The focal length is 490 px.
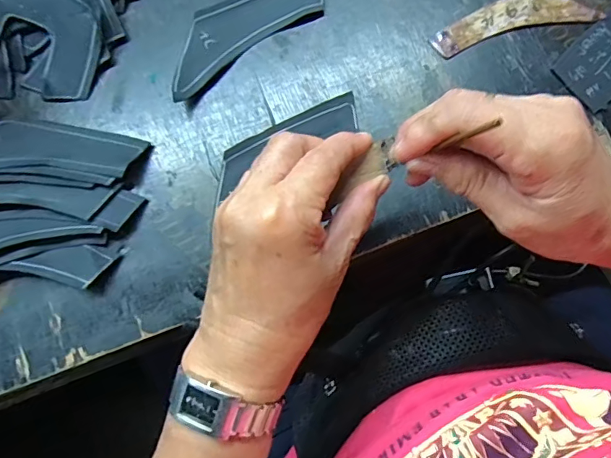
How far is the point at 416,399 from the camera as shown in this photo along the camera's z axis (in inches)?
12.20

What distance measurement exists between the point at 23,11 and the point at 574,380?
16.82 inches

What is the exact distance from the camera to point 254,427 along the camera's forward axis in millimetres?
243

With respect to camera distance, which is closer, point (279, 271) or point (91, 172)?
point (279, 271)

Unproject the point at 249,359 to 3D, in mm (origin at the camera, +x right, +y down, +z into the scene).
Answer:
(-25, 62, 235)

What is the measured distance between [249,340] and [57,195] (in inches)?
7.37

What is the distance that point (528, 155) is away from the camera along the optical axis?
0.639ft

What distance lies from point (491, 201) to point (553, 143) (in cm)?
4.1

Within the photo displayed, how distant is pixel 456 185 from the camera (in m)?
0.230

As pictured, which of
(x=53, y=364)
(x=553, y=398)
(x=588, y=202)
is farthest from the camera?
(x=53, y=364)

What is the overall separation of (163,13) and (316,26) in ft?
0.371

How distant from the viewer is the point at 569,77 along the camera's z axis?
0.334 meters

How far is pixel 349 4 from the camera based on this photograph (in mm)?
363

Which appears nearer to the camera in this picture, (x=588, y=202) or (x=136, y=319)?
(x=588, y=202)

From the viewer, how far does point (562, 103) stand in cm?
20.1

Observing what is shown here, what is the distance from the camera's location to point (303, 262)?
225mm

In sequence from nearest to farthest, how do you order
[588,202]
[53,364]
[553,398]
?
[588,202] < [553,398] < [53,364]

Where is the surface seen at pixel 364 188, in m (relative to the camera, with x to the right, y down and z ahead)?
(0.033, -0.022, 0.259)

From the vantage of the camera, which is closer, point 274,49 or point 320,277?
point 320,277

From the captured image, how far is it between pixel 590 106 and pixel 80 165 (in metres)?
0.356

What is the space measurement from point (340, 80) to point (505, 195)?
0.178m

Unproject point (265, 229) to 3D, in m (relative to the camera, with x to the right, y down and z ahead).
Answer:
(-0.016, 0.000, 0.218)

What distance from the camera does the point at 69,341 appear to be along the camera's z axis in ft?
1.102
